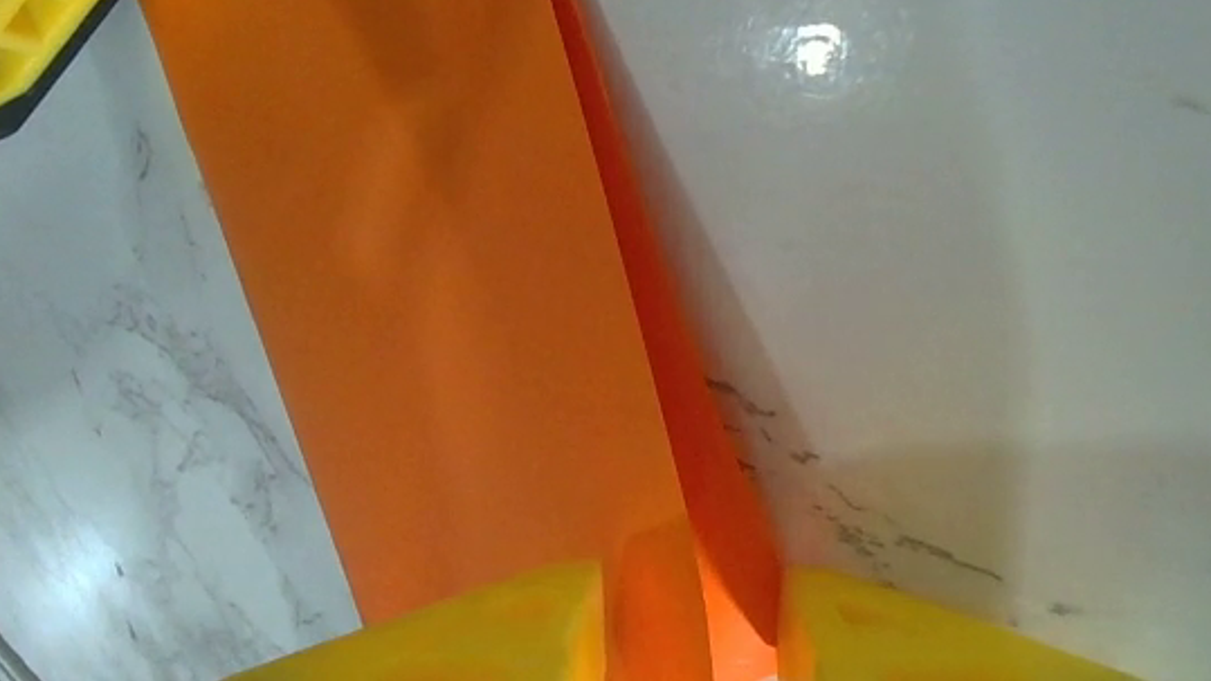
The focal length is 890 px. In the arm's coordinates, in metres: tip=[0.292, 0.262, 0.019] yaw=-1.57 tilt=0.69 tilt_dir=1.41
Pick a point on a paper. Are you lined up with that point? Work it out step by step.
Paper: pixel (421, 214)
Where the gripper would land, going straight down: (705, 599)
Offset right in the picture ~ -0.048 m
Offset up in the picture ~ 0.034 m
Picture right, in the arm's axes = (cos(yaw), sin(yaw)) = (cos(-1.57), sin(-1.57)) = (0.001, -1.000)
Picture up, in the arm's axes = (-sin(yaw), cos(yaw)) = (1.000, 0.001)
Move = offset right * picture right + offset up * picture up = -0.048 * (0.001, -1.000) + 0.034 * (1.000, 0.001) = (0.034, 0.048) m
New position = tip + move = (0.292, 0.262) + (0.034, 0.048) = (0.326, 0.310) m
Length of the move = sqrt(0.034**2 + 0.048**2) = 0.059 m
Lined up (within 0.02 m)? 0.059 >= 0.02, so no
